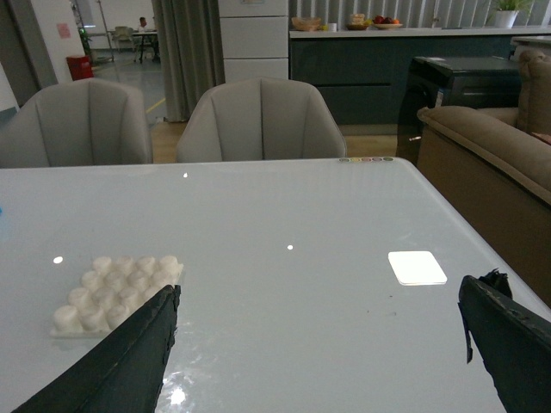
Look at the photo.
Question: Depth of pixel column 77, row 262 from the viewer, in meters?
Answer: Close to 0.543 m.

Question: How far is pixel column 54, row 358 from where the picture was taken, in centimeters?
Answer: I'd say 38.9 cm.

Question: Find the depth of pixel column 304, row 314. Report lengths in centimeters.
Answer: Looks like 44.1 cm.

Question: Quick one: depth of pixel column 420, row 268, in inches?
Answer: Looks like 20.2 in.

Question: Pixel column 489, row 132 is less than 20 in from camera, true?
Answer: No

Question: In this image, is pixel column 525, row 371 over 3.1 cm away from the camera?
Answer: Yes

